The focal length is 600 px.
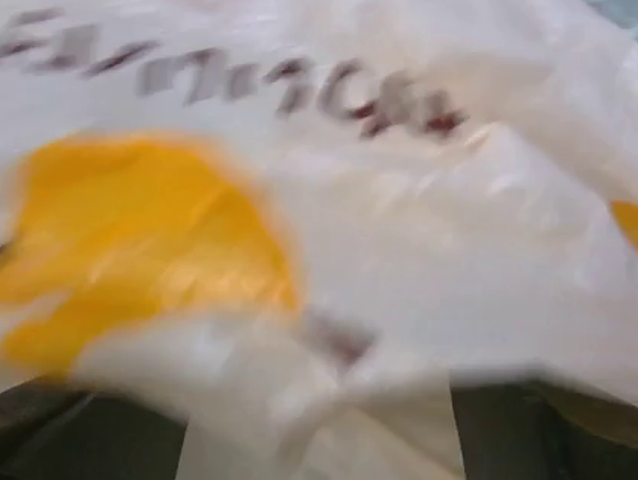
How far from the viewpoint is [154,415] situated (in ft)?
0.381

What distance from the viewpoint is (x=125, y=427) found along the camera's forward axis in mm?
102

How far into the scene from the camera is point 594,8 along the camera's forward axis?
0.221 metres

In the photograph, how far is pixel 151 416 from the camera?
0.114 meters

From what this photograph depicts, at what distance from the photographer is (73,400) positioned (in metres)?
0.087
